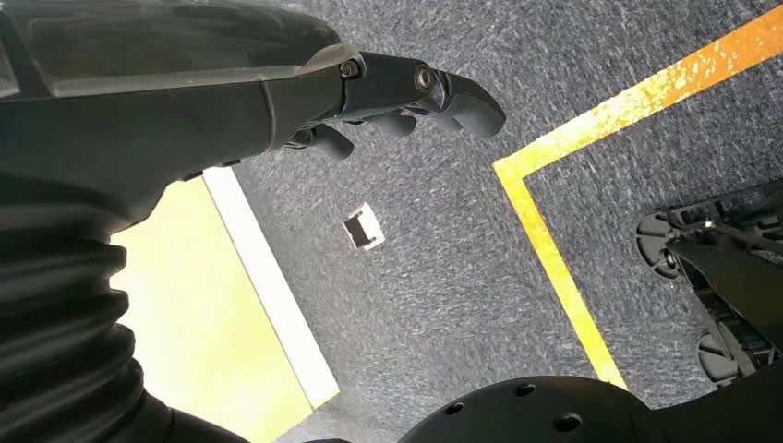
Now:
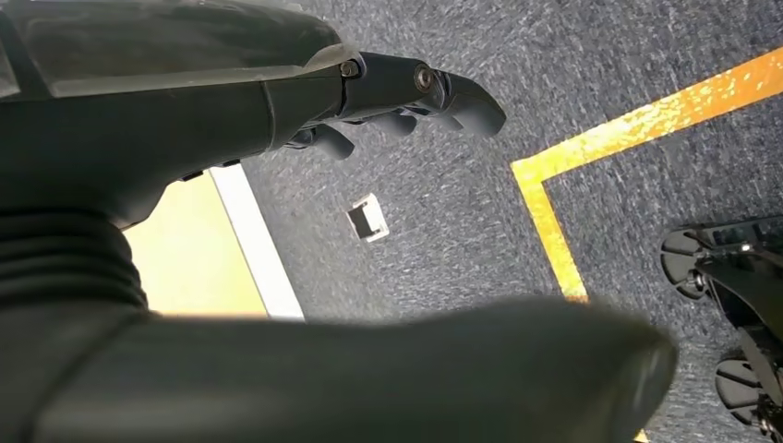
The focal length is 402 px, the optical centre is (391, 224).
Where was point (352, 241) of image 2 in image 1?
[350, 251]
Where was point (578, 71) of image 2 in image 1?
[546, 71]
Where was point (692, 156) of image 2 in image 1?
[656, 143]
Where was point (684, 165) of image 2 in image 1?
[650, 152]
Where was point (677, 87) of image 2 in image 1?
[635, 79]
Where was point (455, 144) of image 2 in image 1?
[440, 149]
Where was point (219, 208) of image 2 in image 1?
[220, 228]
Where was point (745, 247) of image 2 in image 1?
[708, 224]
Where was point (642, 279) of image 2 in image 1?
[623, 263]
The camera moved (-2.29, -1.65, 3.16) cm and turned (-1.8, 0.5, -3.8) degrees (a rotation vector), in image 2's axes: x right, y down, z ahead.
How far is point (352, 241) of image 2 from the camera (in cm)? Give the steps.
Same point in image 1: (350, 251)
Lens distortion: small
Corrected for the turn = (350, 251) rotated by (1.8, -0.5, 3.8) degrees = (345, 235)
Shift in x = 345 − 352 = -7 px, too small to triangulate
Depth by eye ≈ 112.8 cm
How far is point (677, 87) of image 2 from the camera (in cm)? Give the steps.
Same point in image 1: (635, 79)
Lens distortion: small
Corrected for the turn = (635, 79) rotated by (1.8, -0.5, 3.8) degrees = (642, 82)
Shift in x = 642 − 677 = -35 px
Pixels from centre = 642 − 391 = 251 px
Depth = (focal length × move right − pixels from centre × move ahead) / shift = (402 × (-2.29) − 251 × 3.16) / (-35) = (-920.58 − 793.16) / (-35) = -1713.74 / (-35) = 49.0 cm
